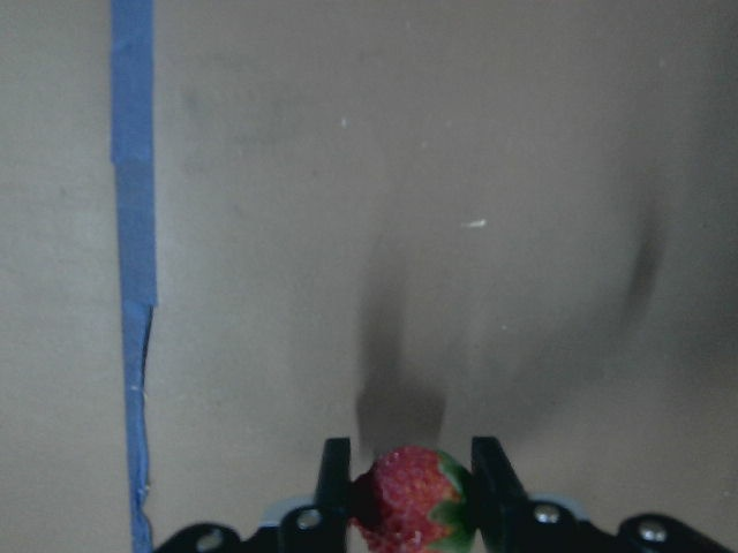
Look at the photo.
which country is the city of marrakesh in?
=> marrakesh is in morocco.
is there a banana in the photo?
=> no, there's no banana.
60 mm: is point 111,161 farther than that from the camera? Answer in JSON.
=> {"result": true}
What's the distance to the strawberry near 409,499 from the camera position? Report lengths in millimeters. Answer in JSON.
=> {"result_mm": 135}
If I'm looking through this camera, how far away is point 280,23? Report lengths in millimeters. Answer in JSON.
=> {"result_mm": 126}
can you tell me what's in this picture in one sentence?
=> a black gripper is holding a red strawberry with green leaves above a plain greyish-brown surface with a strip of tape down the left side.
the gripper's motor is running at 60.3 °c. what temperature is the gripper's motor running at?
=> 60.3 °c
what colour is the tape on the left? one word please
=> blue
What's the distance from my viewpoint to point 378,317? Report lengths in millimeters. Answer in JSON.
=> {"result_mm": 150}
